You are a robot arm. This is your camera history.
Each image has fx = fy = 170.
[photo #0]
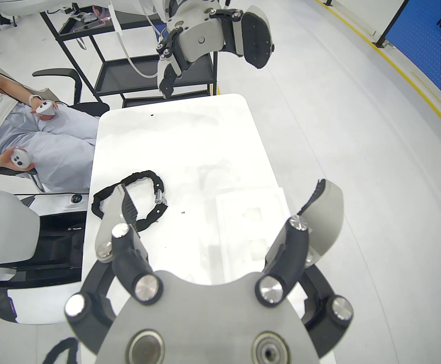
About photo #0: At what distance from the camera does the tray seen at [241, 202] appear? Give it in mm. 466 millimetres.
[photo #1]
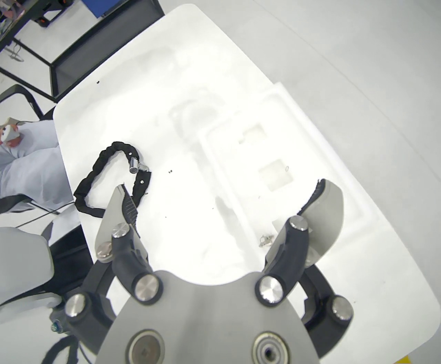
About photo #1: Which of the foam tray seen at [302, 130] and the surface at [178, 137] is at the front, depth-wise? The foam tray seen at [302, 130].
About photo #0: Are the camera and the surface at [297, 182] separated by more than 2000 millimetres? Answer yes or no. No.
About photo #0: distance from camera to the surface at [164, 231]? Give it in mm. 469 millimetres.
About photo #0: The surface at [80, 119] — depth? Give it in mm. 684 millimetres.
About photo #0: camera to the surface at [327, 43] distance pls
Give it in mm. 1988 millimetres.
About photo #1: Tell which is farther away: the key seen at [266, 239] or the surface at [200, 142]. The surface at [200, 142].
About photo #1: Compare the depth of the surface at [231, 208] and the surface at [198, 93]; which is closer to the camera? The surface at [231, 208].
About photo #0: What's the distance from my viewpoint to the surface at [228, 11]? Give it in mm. 174 millimetres.
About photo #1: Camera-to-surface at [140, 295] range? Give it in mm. 54 millimetres.
